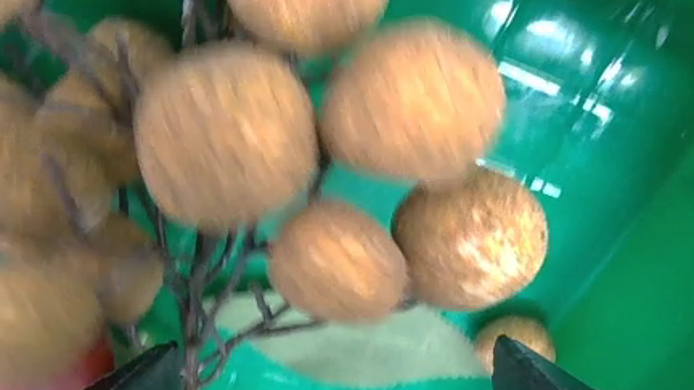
The lateral offset of the green tray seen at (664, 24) from the gripper fingertips is 76 mm right.
Only counting the approach direction, the green tray is forward of the fingertip plane by 55 mm.
